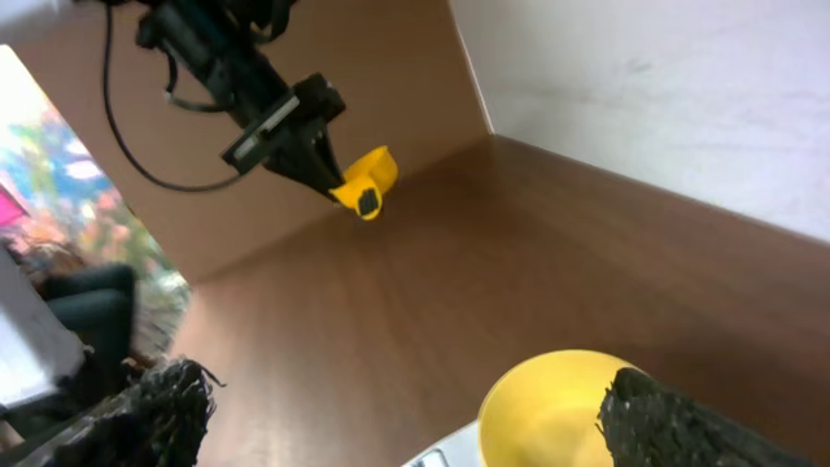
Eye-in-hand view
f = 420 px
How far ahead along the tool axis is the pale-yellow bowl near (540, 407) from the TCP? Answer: 163 mm
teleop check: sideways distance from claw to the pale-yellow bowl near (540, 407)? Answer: right by 96 mm
